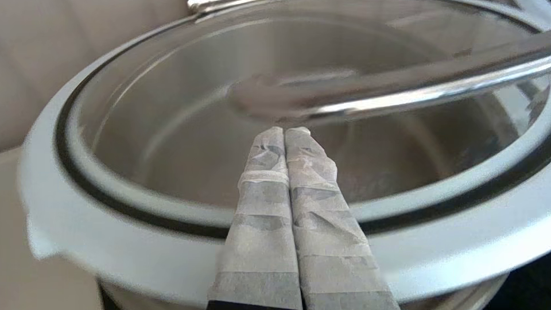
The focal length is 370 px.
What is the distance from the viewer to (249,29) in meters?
0.381

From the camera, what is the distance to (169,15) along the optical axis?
0.415m

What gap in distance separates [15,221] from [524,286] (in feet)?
1.585

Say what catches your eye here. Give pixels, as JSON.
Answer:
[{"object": "wire handle", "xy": [402, 86]}]

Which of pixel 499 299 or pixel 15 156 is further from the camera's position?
pixel 15 156

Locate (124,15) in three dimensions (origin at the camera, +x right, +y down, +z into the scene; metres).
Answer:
(-0.163, -0.151, 0.394)

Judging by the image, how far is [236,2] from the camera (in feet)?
1.337

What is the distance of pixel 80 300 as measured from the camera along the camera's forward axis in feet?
1.036

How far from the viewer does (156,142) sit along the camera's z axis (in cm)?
35.0

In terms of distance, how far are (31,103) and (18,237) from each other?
15.4cm

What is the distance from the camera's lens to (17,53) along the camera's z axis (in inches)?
14.59

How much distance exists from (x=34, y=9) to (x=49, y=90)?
93 mm

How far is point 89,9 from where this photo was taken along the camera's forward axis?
0.375 m

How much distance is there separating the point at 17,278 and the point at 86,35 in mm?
254

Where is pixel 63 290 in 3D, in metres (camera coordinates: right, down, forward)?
(-0.192, 0.123, 0.322)

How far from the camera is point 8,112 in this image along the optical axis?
0.404 meters
